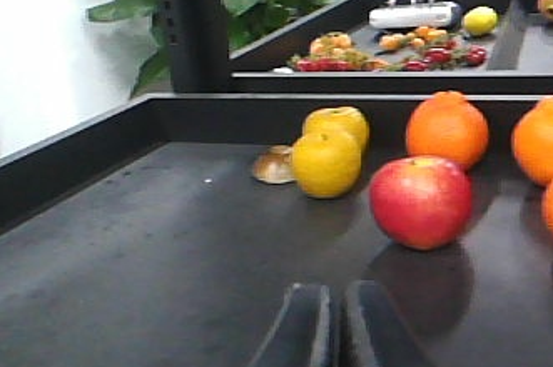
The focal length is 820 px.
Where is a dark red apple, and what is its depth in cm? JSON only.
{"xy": [418, 194], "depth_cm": 75.6}
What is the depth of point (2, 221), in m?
0.966
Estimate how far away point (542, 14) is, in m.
1.739
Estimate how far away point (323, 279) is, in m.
0.759
